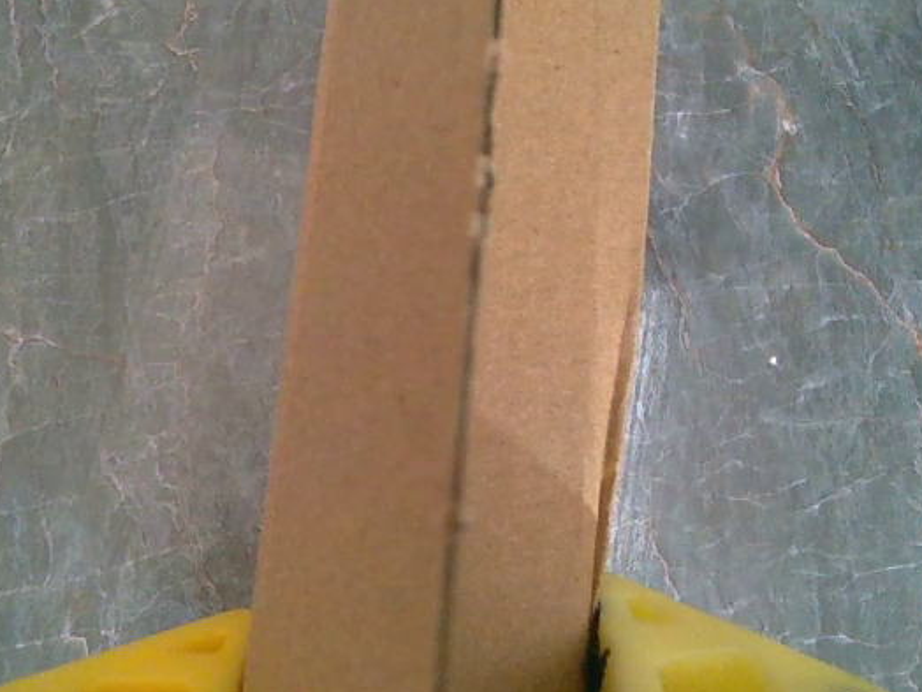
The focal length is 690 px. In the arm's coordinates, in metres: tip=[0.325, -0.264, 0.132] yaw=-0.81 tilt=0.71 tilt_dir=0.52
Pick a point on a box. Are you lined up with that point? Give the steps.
Box: pixel (446, 381)
Where the gripper would land if lowered vertically: (410, 620)
Offset right in the picture ≈ -0.001 m
Offset up in the picture ≈ 0.027 m
Picture right, in the arm's axes = (cos(yaw), sin(yaw)) = (cos(-0.81), sin(-0.81)) = (0.689, -0.724)
Picture up, in the arm's axes = (-sin(yaw), cos(yaw)) = (0.724, 0.689)
Move = offset right · picture right + offset up · picture up = -0.001 · (0.689, -0.724) + 0.027 · (0.724, 0.689) = (0.019, 0.019) m
Goal = tip + move = (0.325, -0.264) + (0.019, 0.019) = (0.344, -0.245) m
Length of the move = √(0.019² + 0.019²) = 0.027 m
Lined up (within 0.02 m)? 0.027 ≥ 0.02, so no
